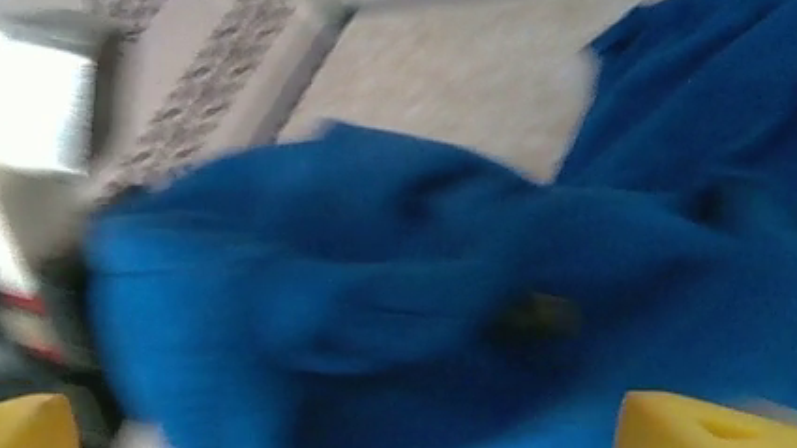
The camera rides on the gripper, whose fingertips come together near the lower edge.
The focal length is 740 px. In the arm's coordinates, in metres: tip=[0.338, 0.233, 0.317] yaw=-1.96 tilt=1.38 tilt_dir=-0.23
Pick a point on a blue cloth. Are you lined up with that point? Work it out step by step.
Blue cloth: at (297, 302)
Going straight down, the gripper lands: below the image
Gap right in the image: about -0.028 m
Gap up in the image: about 0.046 m
Image right, in the arm's axes = (cos(yaw), sin(yaw)) = (cos(-1.96), sin(-1.96)) = (-0.379, -0.925)
Image up, in the arm's axes = (-sin(yaw), cos(yaw)) = (0.925, -0.379)
Move = gap right * image right + gap up * image up = -0.028 * (-0.379, -0.925) + 0.046 * (0.925, -0.379) = (0.053, 0.008) m
Goal = tip + move = (0.338, 0.233) + (0.053, 0.008) = (0.391, 0.241) m
Length of the move = sqrt(0.053^2 + 0.008^2) = 0.054 m
Lined up (within 0.02 m)? 0.054 >= 0.02, so no
